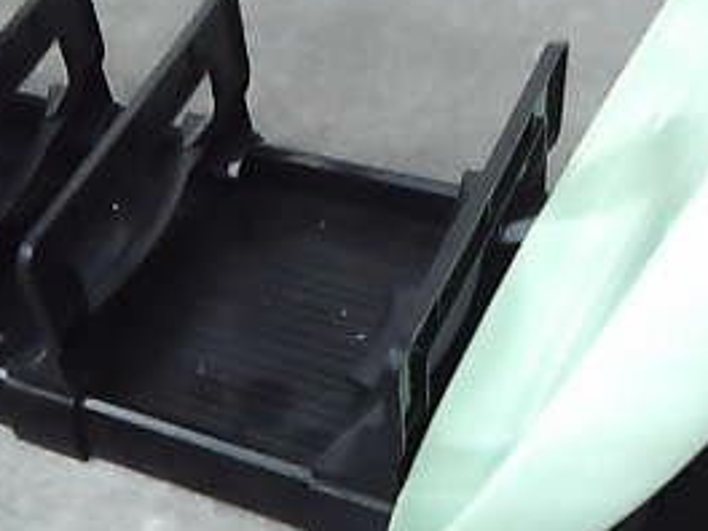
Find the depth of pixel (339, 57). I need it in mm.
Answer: 441mm
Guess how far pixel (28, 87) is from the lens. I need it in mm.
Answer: 432mm
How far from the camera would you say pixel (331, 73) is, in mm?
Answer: 436mm
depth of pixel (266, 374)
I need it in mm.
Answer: 339mm
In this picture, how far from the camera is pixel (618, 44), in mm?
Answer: 427mm
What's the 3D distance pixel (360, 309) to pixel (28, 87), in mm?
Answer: 161mm
